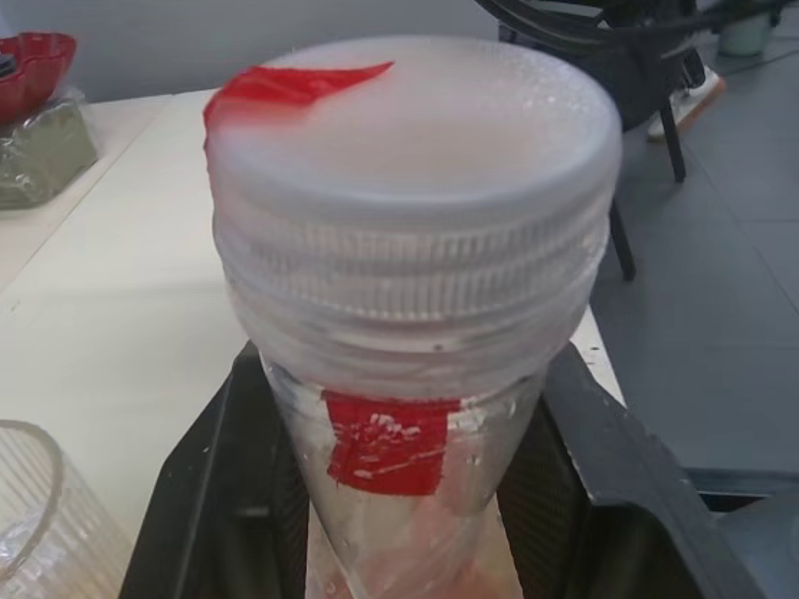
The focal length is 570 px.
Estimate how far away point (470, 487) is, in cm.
6.3
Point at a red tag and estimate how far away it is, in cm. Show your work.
Location: (390, 442)
Opposite edges: (337, 441), (444, 449)
Size in pixels = √((444 − 337)² + (449 − 441)²) = 107 px
Physical size ≈ 1.1 cm
Distance from the camera = focal length × physical size ÷ size in pixels = 570 × 1.1 ÷ 107 = 5.9 cm
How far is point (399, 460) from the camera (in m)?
0.057
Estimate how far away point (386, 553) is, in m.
0.069
